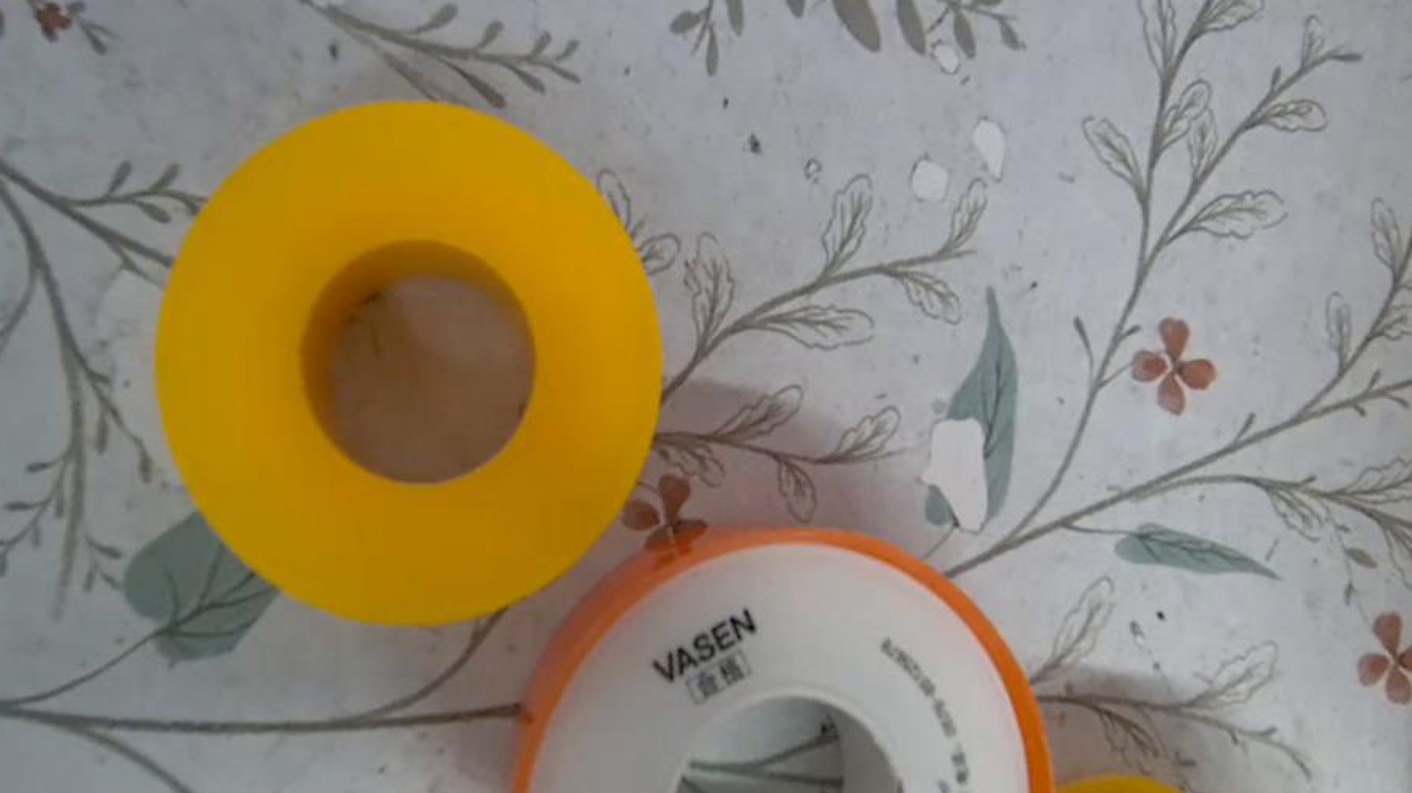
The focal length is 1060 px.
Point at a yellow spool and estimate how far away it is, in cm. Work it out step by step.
Position in the image: (395, 189)
Opposite edges: (293, 132), (525, 595)
Apparent size = √((525 - 293)² + (595 - 132)²) = 518 px
Physical size ≈ 5.8 cm
Depth = focal length · physical size / apparent size = 1060 · 5.8 / 518 = 11.9 cm
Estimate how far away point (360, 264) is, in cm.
12.9
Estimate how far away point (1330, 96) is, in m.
0.175
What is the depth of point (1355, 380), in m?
0.175
